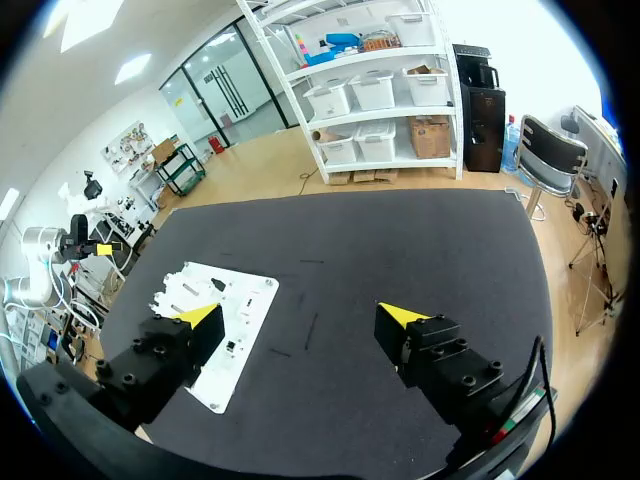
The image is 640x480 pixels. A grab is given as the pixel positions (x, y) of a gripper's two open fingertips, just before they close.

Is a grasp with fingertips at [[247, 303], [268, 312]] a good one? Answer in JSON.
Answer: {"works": true}

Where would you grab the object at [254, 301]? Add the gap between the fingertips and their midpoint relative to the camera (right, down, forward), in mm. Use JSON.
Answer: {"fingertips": [[244, 328], [267, 285]], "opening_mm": 84, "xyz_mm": [-85, 119, 322]}

